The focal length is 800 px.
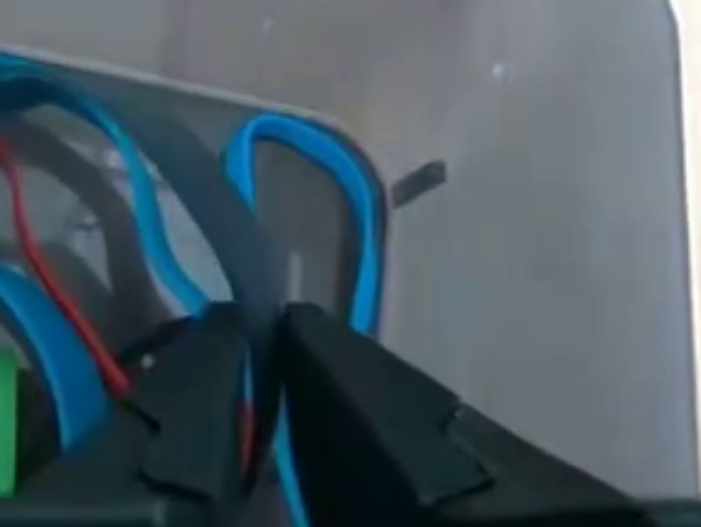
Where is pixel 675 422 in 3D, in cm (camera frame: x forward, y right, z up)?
(21.0, 7.4, -3.7)

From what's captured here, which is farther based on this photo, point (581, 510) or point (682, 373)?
point (682, 373)

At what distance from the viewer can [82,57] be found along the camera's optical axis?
171mm

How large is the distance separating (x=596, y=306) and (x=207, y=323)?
134mm

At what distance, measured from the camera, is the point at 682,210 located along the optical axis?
0.226 m

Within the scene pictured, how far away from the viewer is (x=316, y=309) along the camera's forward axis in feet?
0.343

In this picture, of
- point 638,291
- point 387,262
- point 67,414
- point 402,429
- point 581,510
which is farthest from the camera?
point 638,291

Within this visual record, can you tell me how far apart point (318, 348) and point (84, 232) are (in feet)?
0.267

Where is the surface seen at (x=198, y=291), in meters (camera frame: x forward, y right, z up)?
(0.152, -0.030, -0.006)

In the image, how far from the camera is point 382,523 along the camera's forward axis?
0.073 m

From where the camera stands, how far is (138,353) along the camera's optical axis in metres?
0.149

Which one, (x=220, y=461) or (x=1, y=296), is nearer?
(x=220, y=461)

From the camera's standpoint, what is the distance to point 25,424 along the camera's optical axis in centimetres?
13.6

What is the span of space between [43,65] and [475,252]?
0.354ft

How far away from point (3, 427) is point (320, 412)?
70mm

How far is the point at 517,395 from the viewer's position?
0.637 feet

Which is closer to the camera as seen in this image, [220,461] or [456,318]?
[220,461]

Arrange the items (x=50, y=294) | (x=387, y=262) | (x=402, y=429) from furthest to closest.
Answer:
1. (x=387, y=262)
2. (x=50, y=294)
3. (x=402, y=429)

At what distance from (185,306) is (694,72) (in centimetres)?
16.5

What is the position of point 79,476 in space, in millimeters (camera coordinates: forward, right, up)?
(59, -21, -16)

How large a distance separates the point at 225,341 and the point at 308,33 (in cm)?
11.9

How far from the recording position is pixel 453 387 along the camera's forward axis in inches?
7.42

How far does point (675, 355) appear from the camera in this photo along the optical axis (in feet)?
0.704
